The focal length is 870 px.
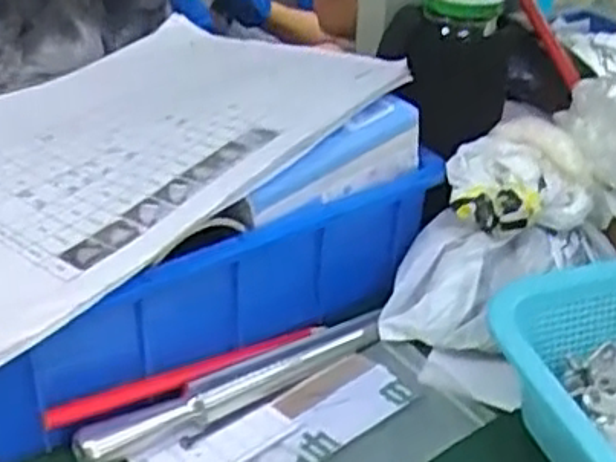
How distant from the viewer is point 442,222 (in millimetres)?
503

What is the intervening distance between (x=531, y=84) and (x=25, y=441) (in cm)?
47.2

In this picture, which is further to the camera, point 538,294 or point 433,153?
point 433,153

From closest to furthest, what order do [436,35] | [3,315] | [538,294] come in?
[3,315], [538,294], [436,35]

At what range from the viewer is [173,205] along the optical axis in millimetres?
418

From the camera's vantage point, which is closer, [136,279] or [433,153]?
[136,279]

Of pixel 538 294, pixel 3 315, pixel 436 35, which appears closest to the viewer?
pixel 3 315

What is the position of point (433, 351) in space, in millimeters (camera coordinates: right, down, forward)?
(70, 67, 480)

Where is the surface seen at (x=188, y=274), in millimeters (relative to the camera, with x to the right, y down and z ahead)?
(-58, 21, 423)

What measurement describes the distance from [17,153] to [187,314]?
0.481 ft

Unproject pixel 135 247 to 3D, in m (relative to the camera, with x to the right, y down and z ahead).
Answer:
(-0.079, 0.007, 0.397)

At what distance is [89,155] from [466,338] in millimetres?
230

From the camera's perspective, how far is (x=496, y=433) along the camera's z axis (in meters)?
0.44

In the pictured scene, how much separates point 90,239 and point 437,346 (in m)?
0.19

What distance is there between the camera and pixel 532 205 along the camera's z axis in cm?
44.8

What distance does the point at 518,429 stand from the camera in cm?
44.0

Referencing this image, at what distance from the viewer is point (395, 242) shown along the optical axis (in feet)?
1.62

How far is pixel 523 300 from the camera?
0.41 m

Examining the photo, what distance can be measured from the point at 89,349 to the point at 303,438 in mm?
118

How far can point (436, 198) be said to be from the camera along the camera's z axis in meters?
0.50

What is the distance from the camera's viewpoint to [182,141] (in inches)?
18.65

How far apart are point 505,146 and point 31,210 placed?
0.26 m

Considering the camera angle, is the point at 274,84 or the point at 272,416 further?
the point at 274,84
